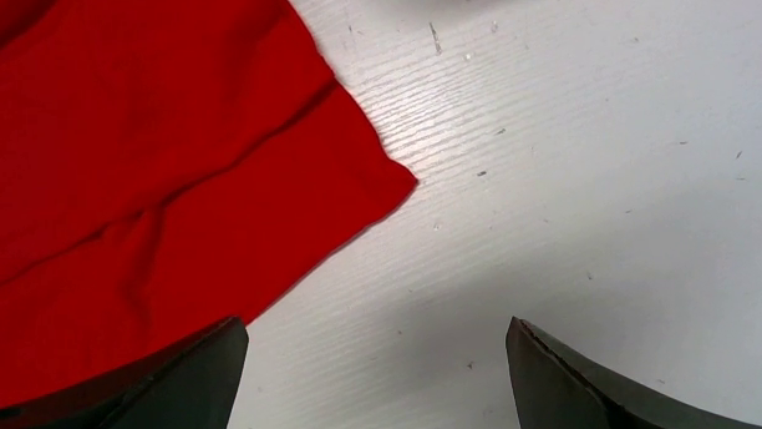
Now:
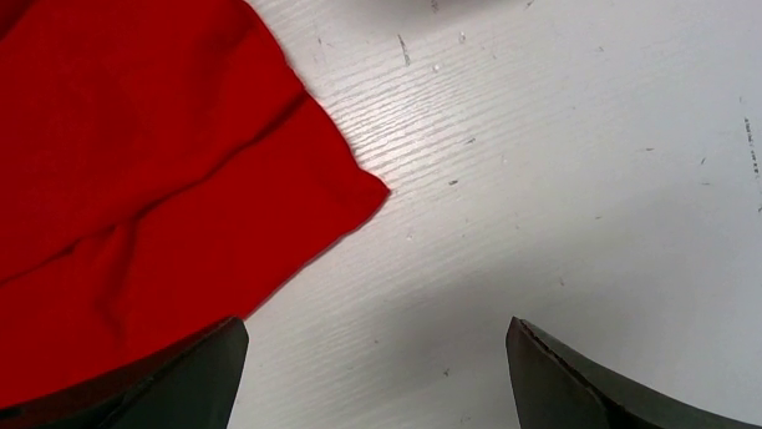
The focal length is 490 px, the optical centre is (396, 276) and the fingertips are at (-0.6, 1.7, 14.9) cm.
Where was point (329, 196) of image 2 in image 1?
[357, 185]
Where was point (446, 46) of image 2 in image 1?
[478, 36]
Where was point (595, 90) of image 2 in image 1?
[629, 82]
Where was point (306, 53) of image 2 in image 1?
[337, 40]
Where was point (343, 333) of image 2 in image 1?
[366, 324]
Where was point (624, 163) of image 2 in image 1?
[656, 157]
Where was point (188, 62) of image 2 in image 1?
[219, 49]
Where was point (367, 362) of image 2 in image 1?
[391, 353]
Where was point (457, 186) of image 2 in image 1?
[485, 177]
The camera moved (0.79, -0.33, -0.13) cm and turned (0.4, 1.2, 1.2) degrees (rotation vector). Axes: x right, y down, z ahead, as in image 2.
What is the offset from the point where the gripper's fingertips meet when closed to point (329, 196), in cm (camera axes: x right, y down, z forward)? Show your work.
Same point in image 1: (357, 185)
Lens distortion: small
Without the rotation = (357, 185) rotated by (-0.4, -1.2, -1.2) degrees = (345, 189)
Disparity in x = 345 - 329 = 16 px
Pixels from centre = 345 - 396 = -51 px
Depth = (focal length × move right - pixels from centre × move ahead) / disparity = (490 × 0.79 - (-51) × (-0.13)) / 16 = (387.1 - 6.63) / 16 = 380.47 / 16 = 23.8 cm
Right of the camera = (x - centre x) × depth / focal length = (329 - 396) × 23.8 / 490 = -3.3 cm
Down from the camera = (y - centre y) × depth / focal length = (196 - 276) × 23.8 / 490 = -3.9 cm
Offset = (right, down, depth) - fingertips = (-3.3, -3.9, 23.8) - (-0.6, 1.7, 14.9) = (-2.7, -5.6, 8.9) cm
Between the fingers? no
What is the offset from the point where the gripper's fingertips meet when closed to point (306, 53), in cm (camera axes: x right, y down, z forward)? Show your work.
Same point in image 1: (337, 40)
Lens distortion: small
Without the rotation = (337, 40) rotated by (-0.4, -1.2, -1.2) degrees = (322, 45)
Disparity in x = 322 - 306 = 16 px
Pixels from centre = 322 - 396 = -74 px
Depth = (focal length × move right - pixels from centre × move ahead) / disparity = (490 × 0.79 - (-74) × (-0.13)) / 16 = (387.1 - 9.62) / 16 = 377.48 / 16 = 23.6 cm
Right of the camera ≈ -4.4 cm
Down from the camera ≈ -10.9 cm
Offset = (right, down, depth) - fingertips = (-4.4, -10.9, 23.6) - (-0.6, 1.7, 14.9) = (-3.8, -12.6, 8.7) cm
Between the fingers? no
